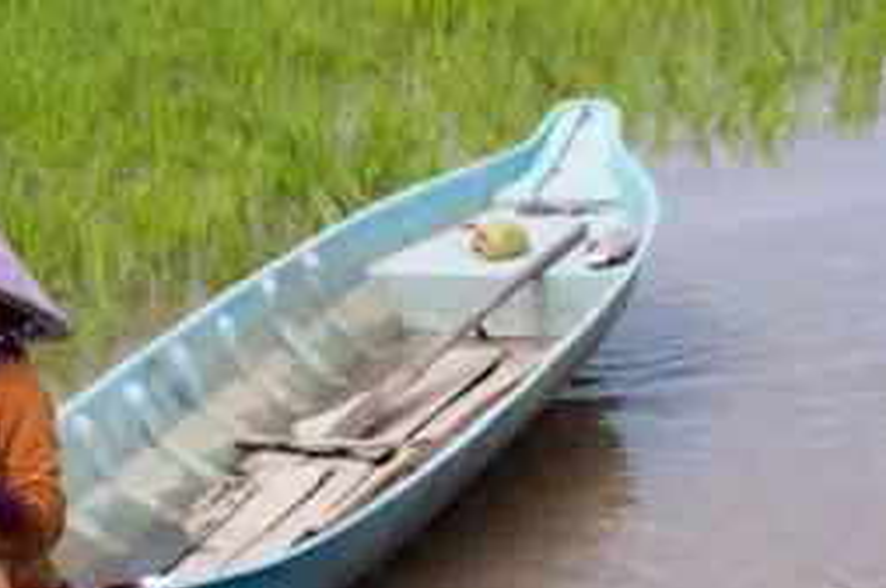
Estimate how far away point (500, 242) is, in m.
11.880
